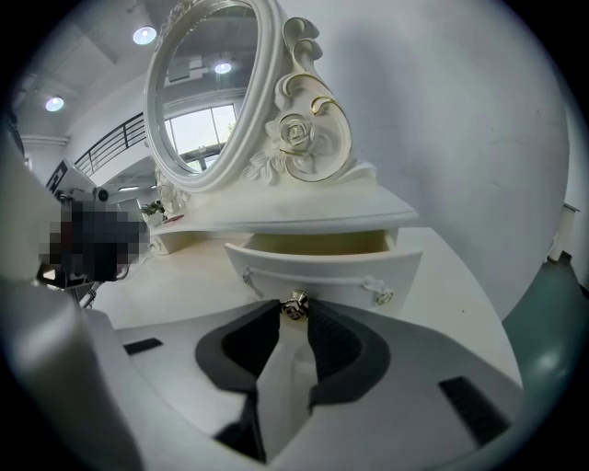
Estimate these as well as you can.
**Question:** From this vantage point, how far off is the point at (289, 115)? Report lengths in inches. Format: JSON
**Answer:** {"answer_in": 6.9}

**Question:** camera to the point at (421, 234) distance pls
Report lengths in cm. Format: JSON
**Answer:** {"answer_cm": 20.7}

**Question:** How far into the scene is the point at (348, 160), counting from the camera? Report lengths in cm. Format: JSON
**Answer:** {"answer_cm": 18.8}

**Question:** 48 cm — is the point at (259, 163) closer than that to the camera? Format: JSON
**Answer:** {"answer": true}

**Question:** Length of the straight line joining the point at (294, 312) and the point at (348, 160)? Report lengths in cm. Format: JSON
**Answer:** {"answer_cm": 21.0}

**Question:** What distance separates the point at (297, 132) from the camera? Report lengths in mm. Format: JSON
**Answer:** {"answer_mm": 178}

